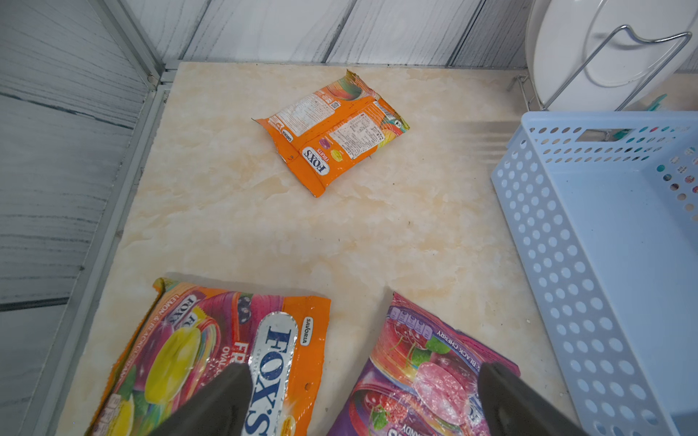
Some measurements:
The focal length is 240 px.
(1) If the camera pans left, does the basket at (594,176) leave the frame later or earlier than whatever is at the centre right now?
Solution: earlier
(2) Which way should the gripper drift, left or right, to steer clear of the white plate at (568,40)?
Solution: left
